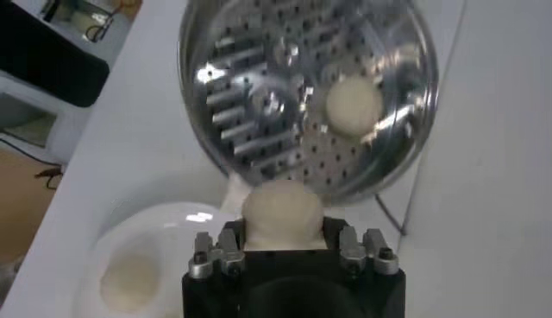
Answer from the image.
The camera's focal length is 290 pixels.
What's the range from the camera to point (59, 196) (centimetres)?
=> 44.2
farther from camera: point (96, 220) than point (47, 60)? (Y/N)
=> N
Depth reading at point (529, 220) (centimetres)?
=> 36.7
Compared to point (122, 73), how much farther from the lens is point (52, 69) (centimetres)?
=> 33.7
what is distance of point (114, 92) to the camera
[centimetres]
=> 46.9
